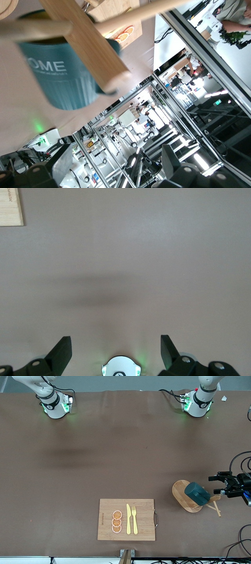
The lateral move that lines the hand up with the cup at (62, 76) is 50 mm to the left.
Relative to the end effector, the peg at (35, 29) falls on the left.
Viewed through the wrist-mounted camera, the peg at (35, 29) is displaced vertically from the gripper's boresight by 112 mm up.
